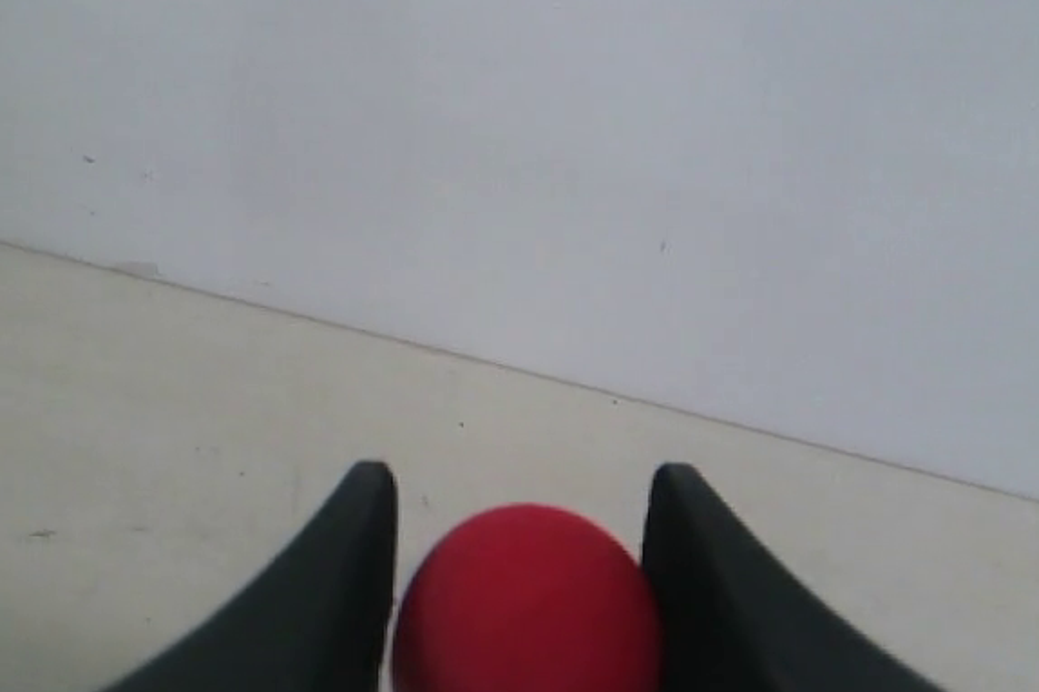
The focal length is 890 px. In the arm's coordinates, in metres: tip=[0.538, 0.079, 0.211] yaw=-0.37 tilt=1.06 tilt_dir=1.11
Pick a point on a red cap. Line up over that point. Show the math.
Red cap: at (527, 627)
Spot straight below the gripper: (529, 530)
Offset right in the picture: about -0.003 m
Offset up in the picture: about -0.017 m
Picture right, in the arm's axes = (cos(yaw), sin(yaw)) = (cos(-0.37), sin(-0.37)) = (0.932, -0.362)
Picture up, in the arm's axes = (-sin(yaw), cos(yaw)) = (0.362, 0.932)
Move = offset right * picture right + offset up * picture up = -0.003 * (0.932, -0.362) + (-0.017) * (0.362, 0.932) = (-0.009, -0.015) m
Goal = tip + move = (0.538, 0.079) + (-0.009, -0.015) = (0.529, 0.064) m
Distance to move = sqrt((-0.009)^2 + (-0.015)^2) = 0.017 m
Already lined up (within 0.02 m)? 0.017 < 0.02, so yes
